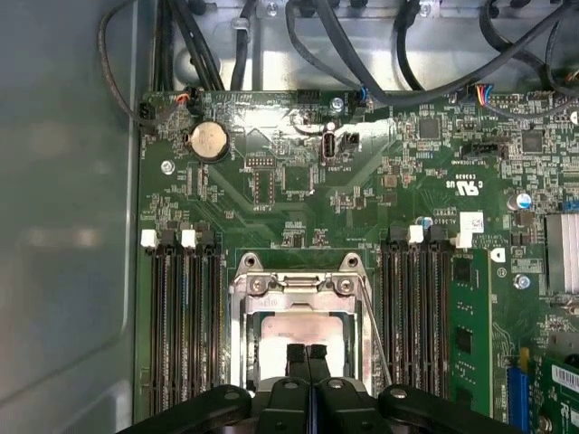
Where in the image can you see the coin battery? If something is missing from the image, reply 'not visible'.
(209, 139)
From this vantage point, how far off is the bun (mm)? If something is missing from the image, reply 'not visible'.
not visible
